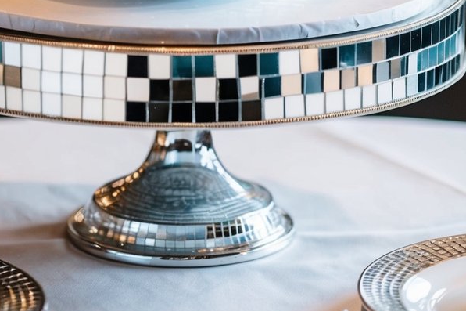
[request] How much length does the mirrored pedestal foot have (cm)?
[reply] ~12.6cm
